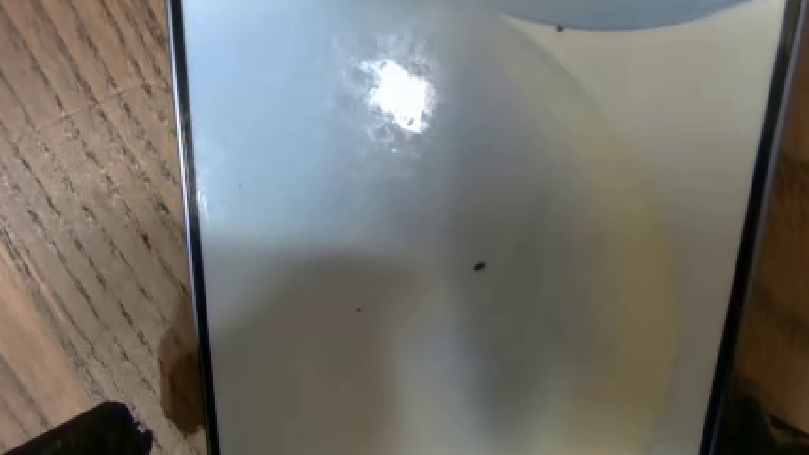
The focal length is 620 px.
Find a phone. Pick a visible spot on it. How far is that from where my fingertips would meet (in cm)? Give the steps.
Where the fingertips would meet: at (433, 438), depth ≈ 9.5 cm
Phone: at (485, 57), depth ≈ 7.3 cm
Ahead = object depth − fingertip depth = 7.3 − 9.5 = -2.2 cm
Right of the fingertips ≈ 0.6 cm
Down from the fingertips ≈ -5.3 cm
Straight-line distance = √(ahead² + right² + down²) = √((-2.2)² + 0.6² + (-5.3)²) = 5.8 cm
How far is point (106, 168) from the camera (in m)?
0.093
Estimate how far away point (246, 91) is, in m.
0.077
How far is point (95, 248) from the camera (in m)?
0.098
